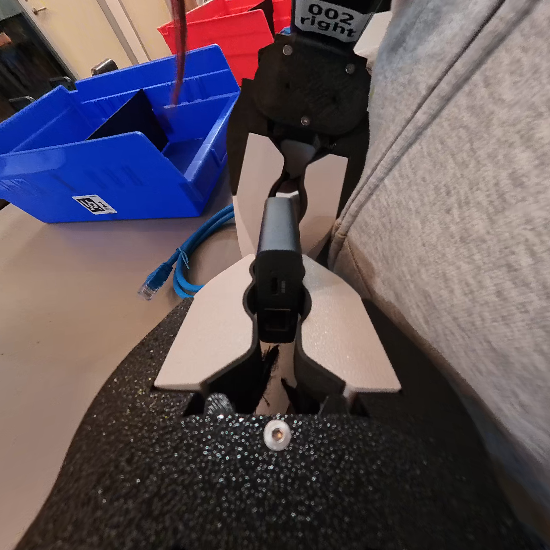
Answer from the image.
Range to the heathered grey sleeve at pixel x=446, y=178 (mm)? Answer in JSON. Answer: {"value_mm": 80}
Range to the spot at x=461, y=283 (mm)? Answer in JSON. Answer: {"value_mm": 71}
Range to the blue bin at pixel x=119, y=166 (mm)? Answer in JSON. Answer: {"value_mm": 216}
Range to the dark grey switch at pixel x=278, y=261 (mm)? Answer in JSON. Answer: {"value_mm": 89}
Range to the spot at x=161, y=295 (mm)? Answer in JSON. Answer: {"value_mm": 220}
